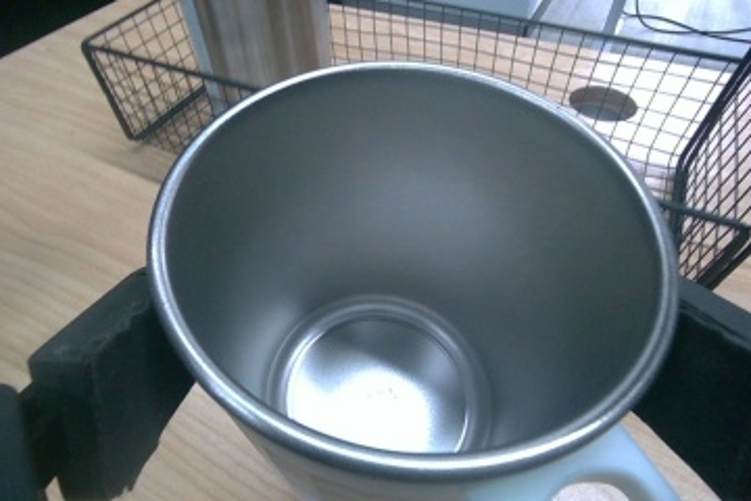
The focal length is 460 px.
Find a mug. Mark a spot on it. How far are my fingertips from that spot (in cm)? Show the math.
Where the fingertips would meet: pixel (393, 276), depth ≈ 11.2 cm
Mug: pixel (412, 266), depth ≈ 12.4 cm
Forward = object depth − fingertip depth = 12.4 − 11.2 = 1.2 cm
Right of the fingertips ≈ 0.6 cm
Down from the fingertips ≈ -0.2 cm
Distance = √(forward² + right² + down²) = √(1.2² + 0.6² + (-0.2)²) = 1.4 cm
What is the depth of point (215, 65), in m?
0.270
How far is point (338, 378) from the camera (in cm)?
11.9
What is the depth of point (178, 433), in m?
0.206
